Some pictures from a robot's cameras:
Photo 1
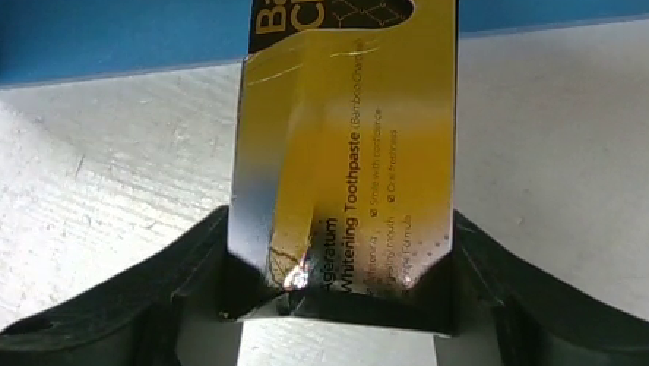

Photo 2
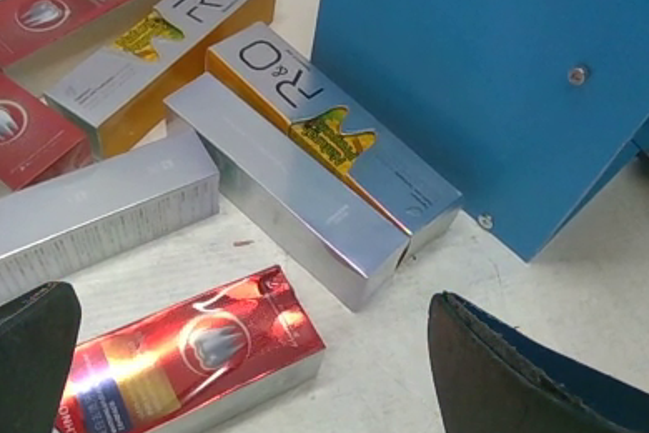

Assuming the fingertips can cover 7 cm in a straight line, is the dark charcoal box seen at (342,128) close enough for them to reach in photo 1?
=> Yes.
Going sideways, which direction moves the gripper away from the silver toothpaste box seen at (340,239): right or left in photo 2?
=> Left.
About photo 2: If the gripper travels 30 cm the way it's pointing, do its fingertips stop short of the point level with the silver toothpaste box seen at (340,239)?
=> No.
